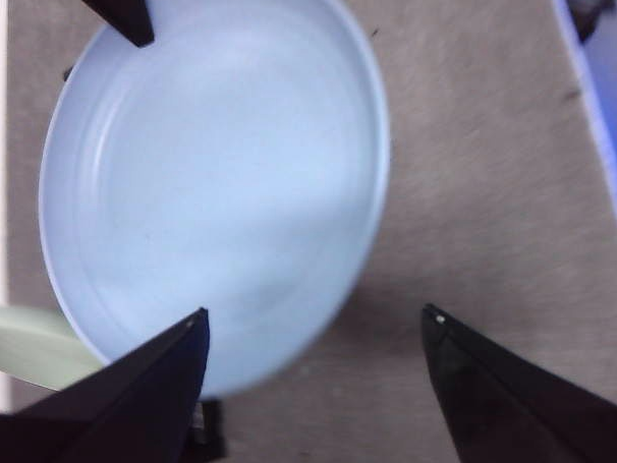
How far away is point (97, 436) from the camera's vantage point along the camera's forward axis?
7.7 cm

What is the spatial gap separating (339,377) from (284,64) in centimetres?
24.0

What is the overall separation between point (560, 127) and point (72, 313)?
299 millimetres

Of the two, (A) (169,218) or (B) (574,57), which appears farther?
(B) (574,57)

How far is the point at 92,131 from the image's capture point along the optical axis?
25.6 cm

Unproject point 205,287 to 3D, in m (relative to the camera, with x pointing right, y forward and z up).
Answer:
(-0.052, 0.236, -0.028)

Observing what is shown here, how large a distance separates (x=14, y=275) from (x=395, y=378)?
0.609 m

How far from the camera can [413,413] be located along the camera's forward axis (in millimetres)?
321

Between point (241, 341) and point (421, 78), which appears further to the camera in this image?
point (421, 78)

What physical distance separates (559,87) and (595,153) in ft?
0.161

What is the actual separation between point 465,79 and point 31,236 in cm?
62.1

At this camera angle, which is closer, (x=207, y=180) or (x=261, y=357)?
(x=261, y=357)

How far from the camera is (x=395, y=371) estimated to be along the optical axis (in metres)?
0.331

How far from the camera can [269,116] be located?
224 millimetres

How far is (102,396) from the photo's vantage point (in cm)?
8.4

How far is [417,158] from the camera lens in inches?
13.40

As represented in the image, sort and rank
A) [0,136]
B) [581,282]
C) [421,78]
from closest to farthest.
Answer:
1. [581,282]
2. [421,78]
3. [0,136]

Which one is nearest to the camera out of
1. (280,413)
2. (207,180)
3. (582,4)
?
(207,180)

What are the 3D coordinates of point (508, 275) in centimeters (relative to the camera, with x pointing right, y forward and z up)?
(12.9, 29.7, -2.8)

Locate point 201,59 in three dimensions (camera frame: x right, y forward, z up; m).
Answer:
(-0.054, 0.236, 0.087)

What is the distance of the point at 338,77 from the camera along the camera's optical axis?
0.672 feet

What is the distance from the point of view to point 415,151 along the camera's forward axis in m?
0.342

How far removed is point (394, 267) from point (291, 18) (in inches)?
7.61
